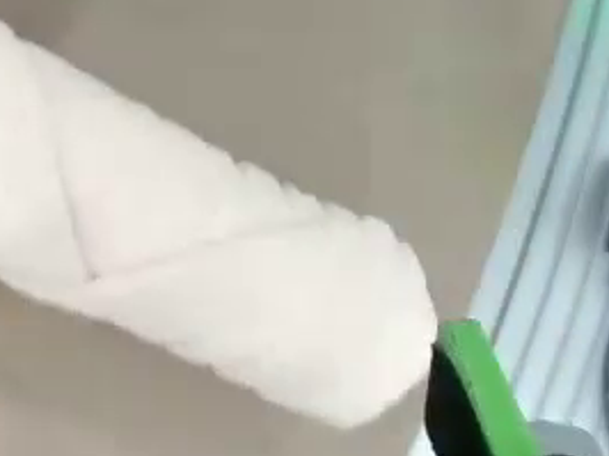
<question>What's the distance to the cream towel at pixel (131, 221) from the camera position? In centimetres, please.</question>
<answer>Estimated at 26.1 centimetres.</answer>
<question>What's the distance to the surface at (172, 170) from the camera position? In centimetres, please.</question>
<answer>Estimated at 26.5 centimetres.</answer>
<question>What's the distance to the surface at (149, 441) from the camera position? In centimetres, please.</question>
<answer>Estimated at 31.7 centimetres.</answer>
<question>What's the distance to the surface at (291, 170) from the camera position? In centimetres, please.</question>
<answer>Estimated at 34.0 centimetres.</answer>
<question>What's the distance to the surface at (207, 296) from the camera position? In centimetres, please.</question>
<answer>Estimated at 27.2 centimetres.</answer>
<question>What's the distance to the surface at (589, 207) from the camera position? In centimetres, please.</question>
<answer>Estimated at 60.8 centimetres.</answer>
